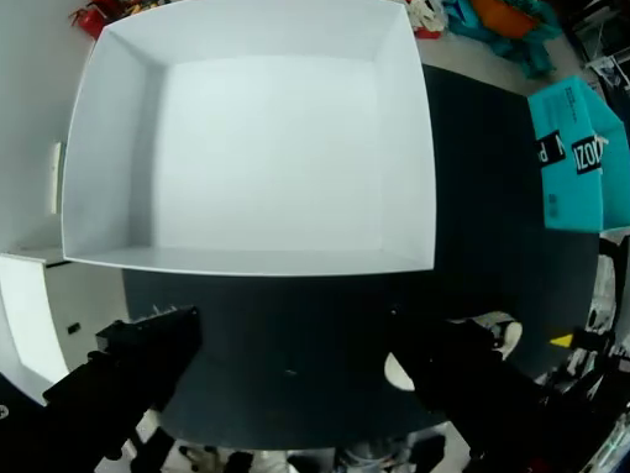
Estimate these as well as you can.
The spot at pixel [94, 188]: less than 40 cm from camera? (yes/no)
yes
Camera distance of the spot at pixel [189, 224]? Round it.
~33 cm
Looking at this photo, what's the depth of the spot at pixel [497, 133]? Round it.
~36 cm
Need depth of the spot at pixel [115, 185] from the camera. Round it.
~28 cm
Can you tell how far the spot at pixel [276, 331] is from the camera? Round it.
~35 cm
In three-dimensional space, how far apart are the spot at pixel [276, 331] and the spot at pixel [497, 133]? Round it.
~50 cm
